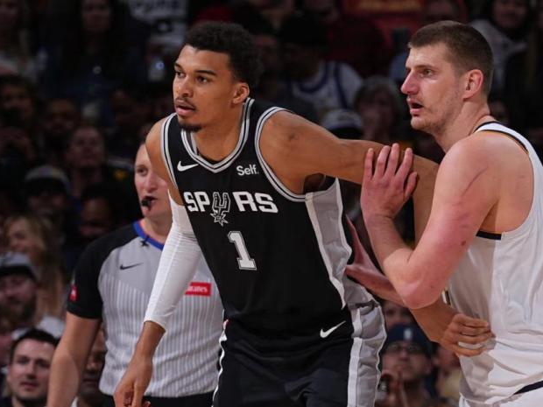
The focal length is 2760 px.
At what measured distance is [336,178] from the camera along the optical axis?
32.0 ft

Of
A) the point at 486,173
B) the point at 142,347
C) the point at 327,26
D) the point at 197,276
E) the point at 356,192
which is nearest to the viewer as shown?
the point at 486,173

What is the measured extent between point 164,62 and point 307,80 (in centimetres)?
164

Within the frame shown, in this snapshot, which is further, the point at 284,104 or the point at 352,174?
the point at 284,104

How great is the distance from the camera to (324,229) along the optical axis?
9.82 metres

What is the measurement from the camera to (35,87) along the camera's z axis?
22.2 m

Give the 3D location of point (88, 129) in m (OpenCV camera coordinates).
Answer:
(-1.36, -0.55, 20.46)

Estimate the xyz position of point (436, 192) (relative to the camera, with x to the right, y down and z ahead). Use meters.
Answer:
(0.52, -0.04, 8.62)

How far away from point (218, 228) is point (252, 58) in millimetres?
625

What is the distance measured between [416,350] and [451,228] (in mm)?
7605

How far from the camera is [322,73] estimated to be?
2181cm

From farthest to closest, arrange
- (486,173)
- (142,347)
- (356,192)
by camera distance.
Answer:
1. (356,192)
2. (142,347)
3. (486,173)

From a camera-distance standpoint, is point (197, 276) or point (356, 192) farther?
point (356, 192)

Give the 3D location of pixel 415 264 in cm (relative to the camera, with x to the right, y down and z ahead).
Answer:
(45, 19, 862)

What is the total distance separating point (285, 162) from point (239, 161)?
8.5 inches

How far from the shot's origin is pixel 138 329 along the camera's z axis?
12237 millimetres

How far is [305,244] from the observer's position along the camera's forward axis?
9757mm

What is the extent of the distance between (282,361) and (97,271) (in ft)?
9.03

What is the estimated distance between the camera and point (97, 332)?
41.3ft

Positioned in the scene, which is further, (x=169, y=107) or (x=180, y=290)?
(x=169, y=107)

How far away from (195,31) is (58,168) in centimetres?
1095

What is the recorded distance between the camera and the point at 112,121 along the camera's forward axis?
22.2 metres

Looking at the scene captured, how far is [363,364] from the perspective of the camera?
9.87m
